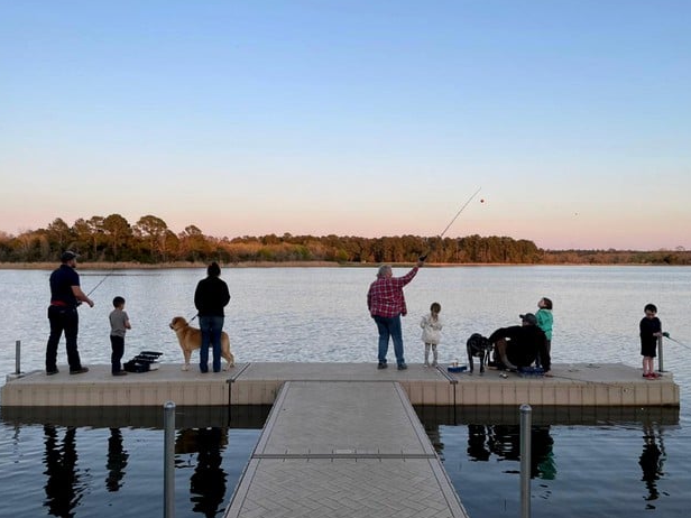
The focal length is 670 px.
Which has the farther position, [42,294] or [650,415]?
[42,294]

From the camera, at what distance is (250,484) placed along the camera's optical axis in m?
6.42

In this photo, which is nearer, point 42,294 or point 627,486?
point 627,486

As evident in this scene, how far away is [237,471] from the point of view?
886 cm

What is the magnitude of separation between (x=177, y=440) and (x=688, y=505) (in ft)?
23.1

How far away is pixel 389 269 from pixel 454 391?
2.46 m

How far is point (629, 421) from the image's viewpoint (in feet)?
37.2

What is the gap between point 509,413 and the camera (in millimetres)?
11596

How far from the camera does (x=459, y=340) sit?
25.0 metres

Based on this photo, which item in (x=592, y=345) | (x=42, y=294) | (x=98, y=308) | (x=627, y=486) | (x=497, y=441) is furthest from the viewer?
(x=42, y=294)

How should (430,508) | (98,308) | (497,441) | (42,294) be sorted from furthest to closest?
(42,294)
(98,308)
(497,441)
(430,508)

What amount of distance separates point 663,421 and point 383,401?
5067 mm

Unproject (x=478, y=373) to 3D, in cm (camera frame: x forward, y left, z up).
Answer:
(1259, -249, -216)

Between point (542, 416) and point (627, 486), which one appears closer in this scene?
point (627, 486)

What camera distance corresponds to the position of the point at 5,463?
909 cm

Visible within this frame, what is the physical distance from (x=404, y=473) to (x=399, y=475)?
0.27ft

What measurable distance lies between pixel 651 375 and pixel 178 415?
850 centimetres

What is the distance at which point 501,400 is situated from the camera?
11.7 metres

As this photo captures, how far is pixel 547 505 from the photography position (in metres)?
7.63

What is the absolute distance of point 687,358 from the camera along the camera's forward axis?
20.5 meters

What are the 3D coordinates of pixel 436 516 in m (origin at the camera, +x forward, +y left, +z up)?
(5.62, -0.76, -2.15)

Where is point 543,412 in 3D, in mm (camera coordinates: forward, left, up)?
(11683, -3444, -2667)

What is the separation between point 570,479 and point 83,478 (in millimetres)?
6212
